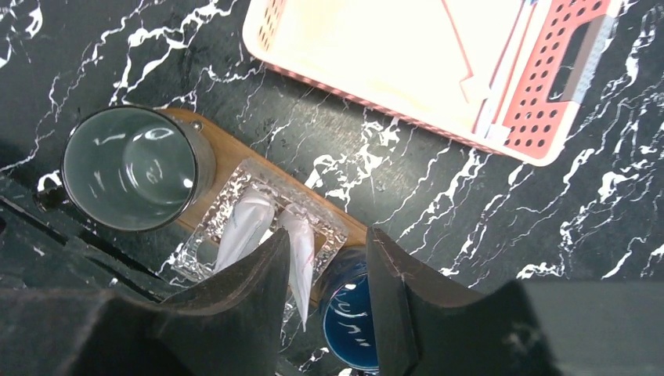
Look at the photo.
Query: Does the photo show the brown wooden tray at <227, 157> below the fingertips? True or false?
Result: False
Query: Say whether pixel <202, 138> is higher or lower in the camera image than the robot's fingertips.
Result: Higher
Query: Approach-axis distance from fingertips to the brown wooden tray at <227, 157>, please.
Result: Roughly 15.2 centimetres
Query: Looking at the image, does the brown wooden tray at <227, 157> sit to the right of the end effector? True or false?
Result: False
